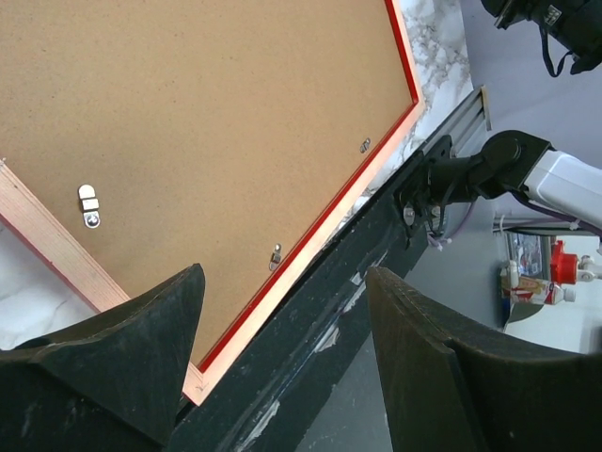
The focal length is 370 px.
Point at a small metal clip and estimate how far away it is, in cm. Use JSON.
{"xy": [87, 192], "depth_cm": 19.4}
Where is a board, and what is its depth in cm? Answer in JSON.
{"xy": [216, 121], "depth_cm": 25.5}
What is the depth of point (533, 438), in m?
0.05
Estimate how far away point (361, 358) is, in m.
0.42
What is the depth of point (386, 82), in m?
0.42
